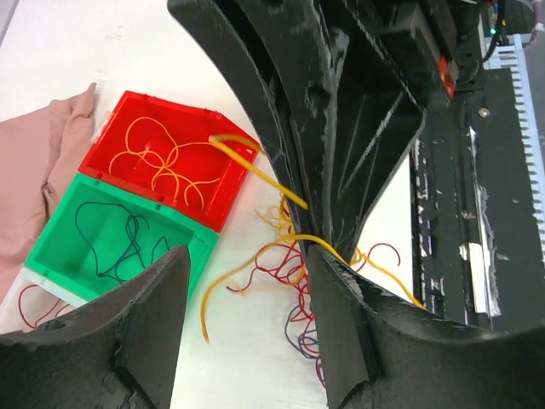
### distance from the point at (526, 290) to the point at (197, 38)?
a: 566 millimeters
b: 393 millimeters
b

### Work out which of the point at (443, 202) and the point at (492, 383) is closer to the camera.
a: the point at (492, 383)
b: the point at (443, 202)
a

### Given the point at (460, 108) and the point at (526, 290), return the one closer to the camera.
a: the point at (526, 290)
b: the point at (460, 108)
a

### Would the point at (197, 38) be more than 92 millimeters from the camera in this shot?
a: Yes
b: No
a

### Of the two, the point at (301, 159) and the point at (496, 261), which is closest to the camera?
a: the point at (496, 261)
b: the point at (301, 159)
b

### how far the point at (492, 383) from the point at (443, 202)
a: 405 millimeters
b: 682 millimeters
a

